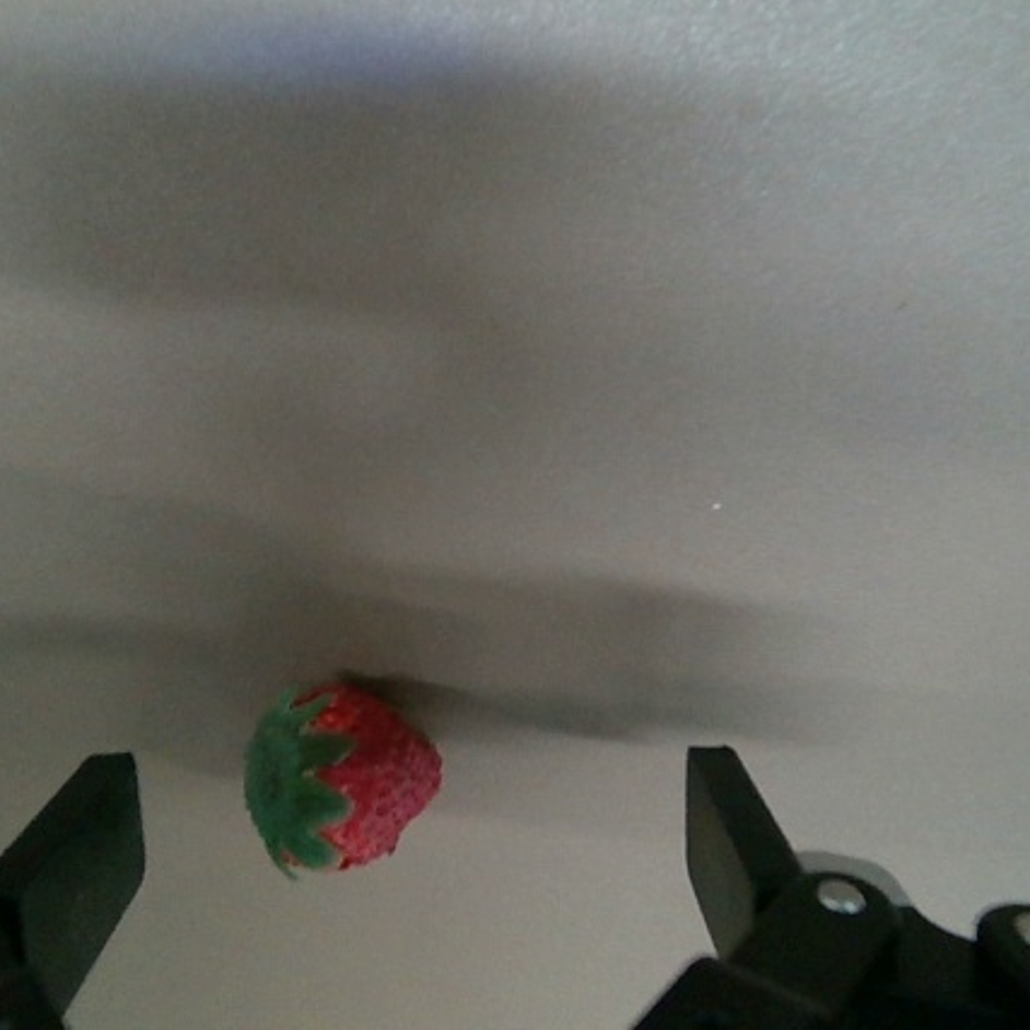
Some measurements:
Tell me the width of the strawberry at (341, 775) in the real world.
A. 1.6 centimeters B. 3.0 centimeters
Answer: B. 3.0 centimeters
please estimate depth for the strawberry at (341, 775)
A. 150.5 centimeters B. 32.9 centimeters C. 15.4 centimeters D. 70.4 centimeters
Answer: C. 15.4 centimeters
